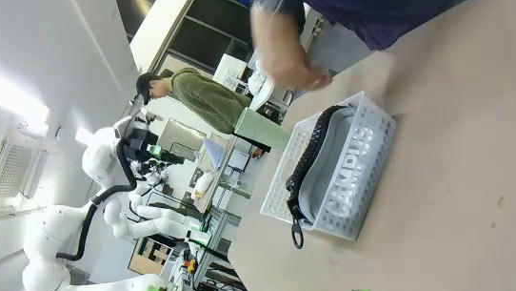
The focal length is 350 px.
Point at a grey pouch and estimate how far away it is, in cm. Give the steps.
Location: (307, 184)
Opposite edges: (292, 222), (339, 106)
Apparent span = √((339 − 292)² + (222 − 106)²) = 125 px
Physical span ≈ 18.5 cm
Depth = focal length × physical span ÷ apparent span = 350 × 18.5 ÷ 125 = 51.8 cm
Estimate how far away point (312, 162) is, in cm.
48.5
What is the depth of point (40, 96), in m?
2.505
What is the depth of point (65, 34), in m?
2.437
